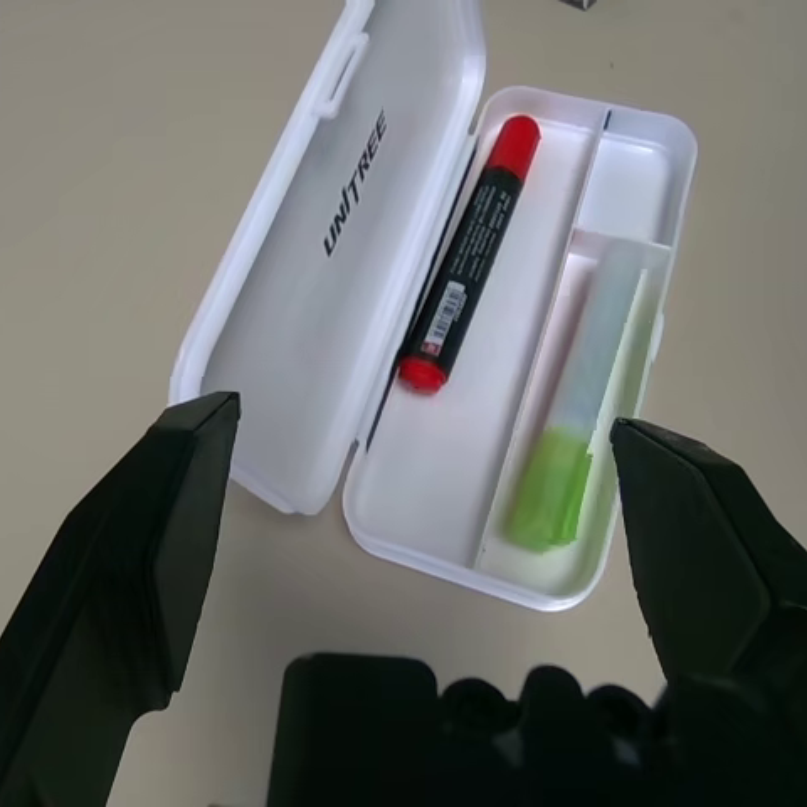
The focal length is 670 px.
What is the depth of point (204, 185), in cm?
28.2
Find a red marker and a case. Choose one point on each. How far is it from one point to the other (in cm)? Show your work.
Red marker: at (439, 332), depth: about 23.1 cm
Case: at (305, 315), depth: about 19.0 cm
Difference across the image: about 4.2 cm
Depth difference = 23.1 - 19.0 = 4.1 cm
Straight-line distance = sqrt(difference across the image^2 + depth difference^2) = sqrt(4.2^2 + 4.1^2) = 5.9 cm
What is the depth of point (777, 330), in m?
0.237
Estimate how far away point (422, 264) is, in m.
0.243
